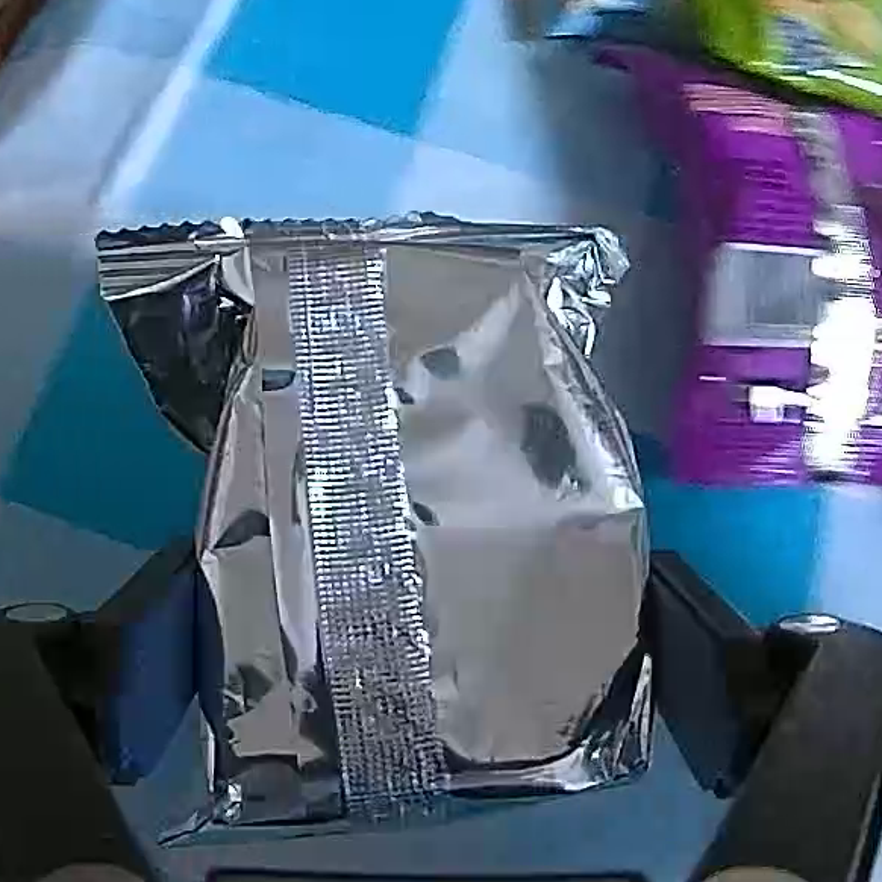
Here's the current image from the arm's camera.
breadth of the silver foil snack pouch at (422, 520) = 5.0 cm.
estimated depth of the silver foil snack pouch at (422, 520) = 12.2 cm.
